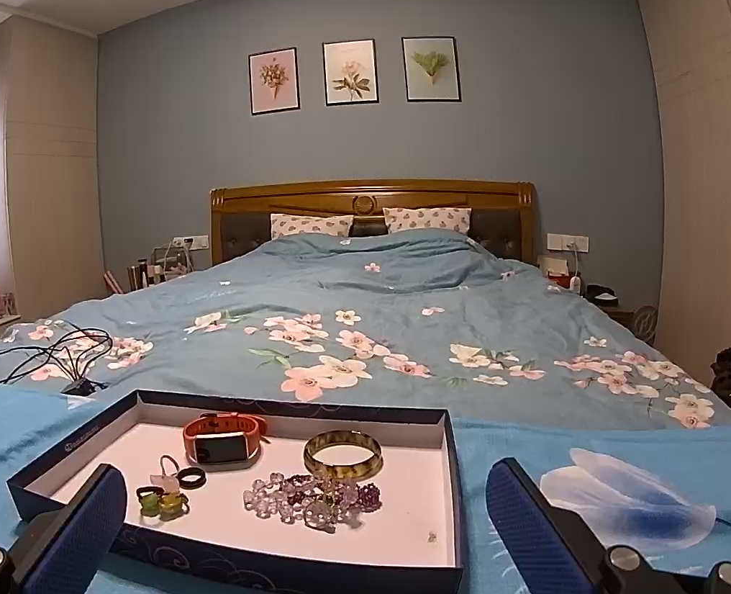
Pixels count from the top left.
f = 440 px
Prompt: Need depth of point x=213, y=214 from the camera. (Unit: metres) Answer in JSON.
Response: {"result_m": 2.478}

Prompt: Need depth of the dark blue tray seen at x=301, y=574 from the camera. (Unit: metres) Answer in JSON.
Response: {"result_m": 0.186}

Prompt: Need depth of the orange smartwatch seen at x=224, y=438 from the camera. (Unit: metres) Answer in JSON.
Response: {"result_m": 0.317}

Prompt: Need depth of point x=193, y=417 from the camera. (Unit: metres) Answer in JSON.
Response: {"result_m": 0.378}

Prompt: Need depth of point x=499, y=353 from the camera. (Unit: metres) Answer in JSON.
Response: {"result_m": 0.905}

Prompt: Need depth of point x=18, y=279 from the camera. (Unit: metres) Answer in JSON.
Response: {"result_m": 1.949}

